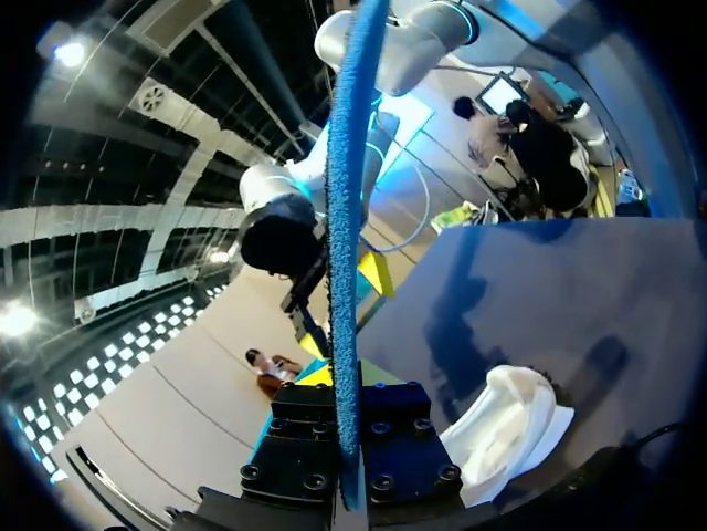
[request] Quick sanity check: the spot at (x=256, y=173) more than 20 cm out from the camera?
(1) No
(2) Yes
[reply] 2
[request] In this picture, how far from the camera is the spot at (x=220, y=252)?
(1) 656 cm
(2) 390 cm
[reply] 1
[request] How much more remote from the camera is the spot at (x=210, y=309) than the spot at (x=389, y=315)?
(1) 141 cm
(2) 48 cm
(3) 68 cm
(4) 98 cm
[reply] 1
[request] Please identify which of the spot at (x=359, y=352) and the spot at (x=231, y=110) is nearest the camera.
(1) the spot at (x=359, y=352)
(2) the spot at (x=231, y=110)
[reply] 1
